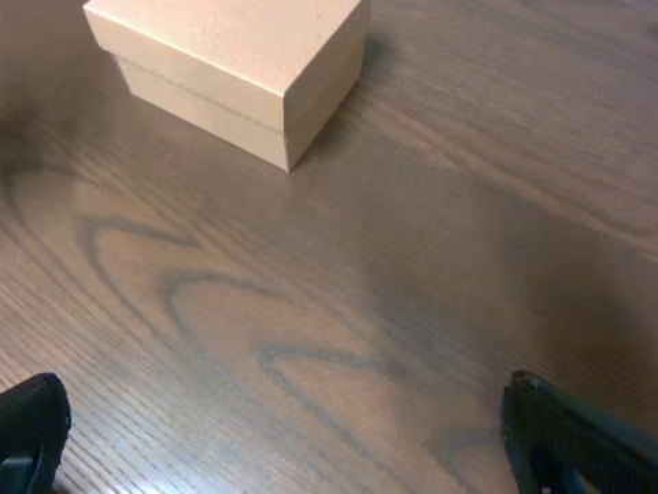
depth from camera for the surface at column 130, row 222
Give it in centimeters. 37.4cm
Quick check: how far is the surface at column 477, row 103 from the surface at column 150, row 448 (centimeters)? 41.0cm
Judging by depth only, is the surface at column 512, row 147 nearer to the viewer than the surface at column 150, row 448? Answer yes or no. No
Distance between the surface at column 130, row 222 and the surface at column 512, row 147 please
Give it in centimeters. 34.8cm
Estimate the distance between the camera and the surface at column 355, row 314. Give it in centimeters. 35.0cm
Please determine how far apart the surface at column 355, row 314 and the surface at column 89, row 150 are. Give it in centimeters. 29.3cm
